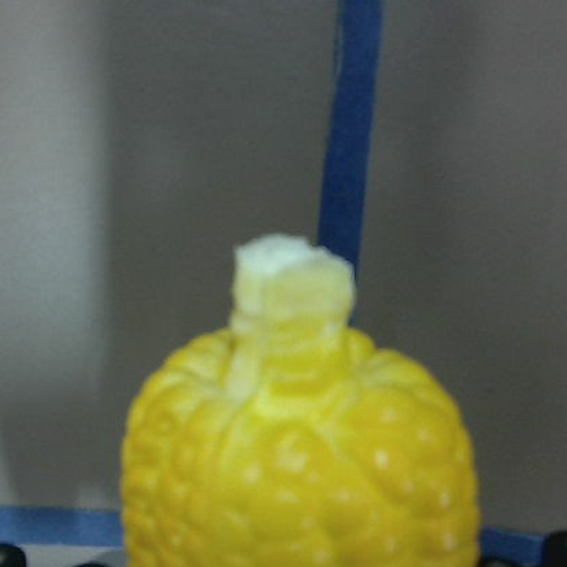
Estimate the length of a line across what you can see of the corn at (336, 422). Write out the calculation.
Physical size ≈ 5.5 cm
Edge pixels: (128, 422), (462, 422)
Apparent size = 462 - 128 = 334 px
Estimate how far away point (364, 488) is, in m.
0.09
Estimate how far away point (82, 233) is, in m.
0.15
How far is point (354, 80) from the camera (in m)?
0.15
